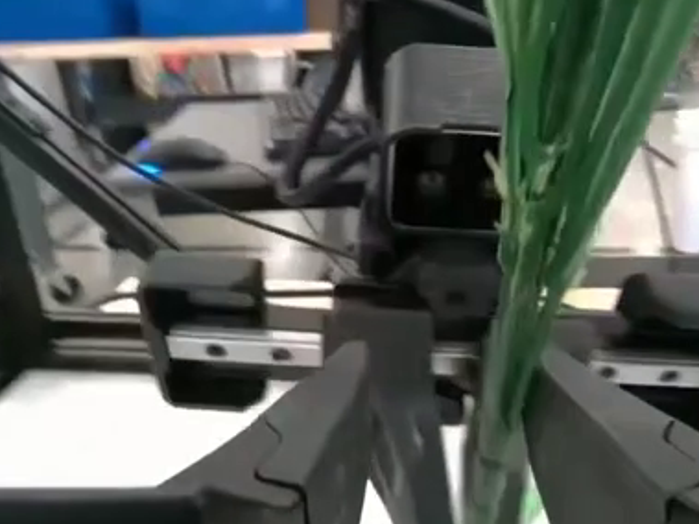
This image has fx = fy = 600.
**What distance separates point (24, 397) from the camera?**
18.4 in.

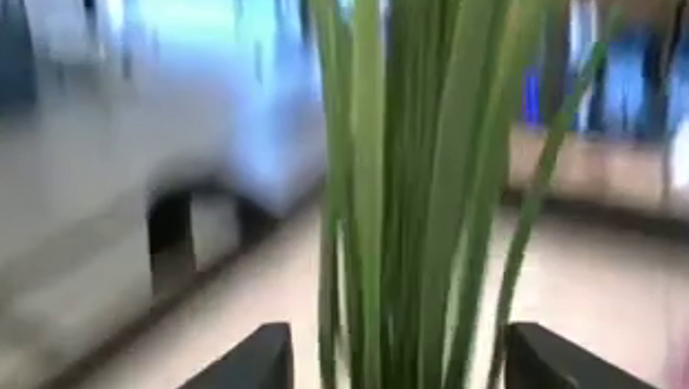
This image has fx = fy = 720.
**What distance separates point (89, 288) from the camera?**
75.6 in.

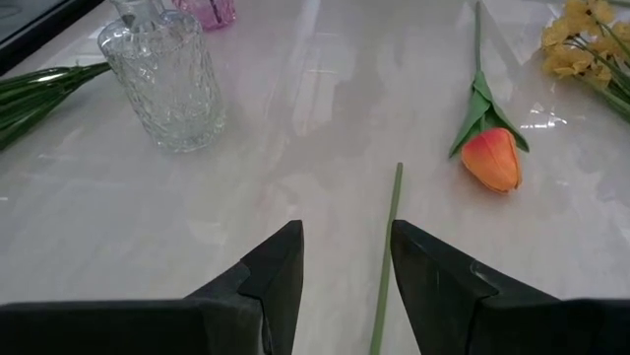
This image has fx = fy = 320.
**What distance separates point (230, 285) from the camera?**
2.5 in.

